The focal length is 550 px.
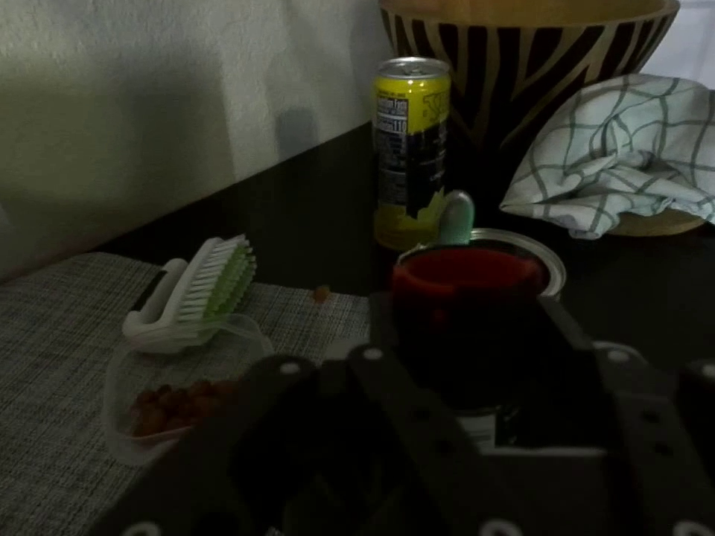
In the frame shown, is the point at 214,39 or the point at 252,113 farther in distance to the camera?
the point at 252,113

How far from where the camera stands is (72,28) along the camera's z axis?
1.363 feet

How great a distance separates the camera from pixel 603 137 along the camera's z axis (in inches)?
19.21

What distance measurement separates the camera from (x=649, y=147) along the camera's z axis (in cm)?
49.8

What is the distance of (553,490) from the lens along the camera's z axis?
0.287 ft

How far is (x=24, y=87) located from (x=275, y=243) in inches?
8.73

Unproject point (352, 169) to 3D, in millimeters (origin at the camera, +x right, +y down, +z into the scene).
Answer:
(-6, -112, 622)

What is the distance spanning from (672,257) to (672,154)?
0.10 metres

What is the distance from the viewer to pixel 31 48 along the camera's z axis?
400mm

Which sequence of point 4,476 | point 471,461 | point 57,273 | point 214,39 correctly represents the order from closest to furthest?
point 471,461, point 4,476, point 57,273, point 214,39

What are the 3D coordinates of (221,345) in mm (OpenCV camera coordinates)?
(-92, 53, 370)

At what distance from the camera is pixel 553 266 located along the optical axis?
0.33 metres

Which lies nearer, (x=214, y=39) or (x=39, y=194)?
(x=39, y=194)

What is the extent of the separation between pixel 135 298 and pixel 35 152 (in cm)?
14.0

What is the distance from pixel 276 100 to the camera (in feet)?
1.99

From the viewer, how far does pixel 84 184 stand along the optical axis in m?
0.47

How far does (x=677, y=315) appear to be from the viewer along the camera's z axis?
1.254 feet

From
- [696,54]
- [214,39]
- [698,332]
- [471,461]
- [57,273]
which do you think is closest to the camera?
[471,461]

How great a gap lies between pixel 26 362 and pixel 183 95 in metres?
0.27

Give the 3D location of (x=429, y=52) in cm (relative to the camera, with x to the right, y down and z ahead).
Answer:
(7.1, -21.4, 54.2)

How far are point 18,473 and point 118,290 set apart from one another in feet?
0.52

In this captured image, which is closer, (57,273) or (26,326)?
(26,326)

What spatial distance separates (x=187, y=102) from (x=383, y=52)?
319 mm
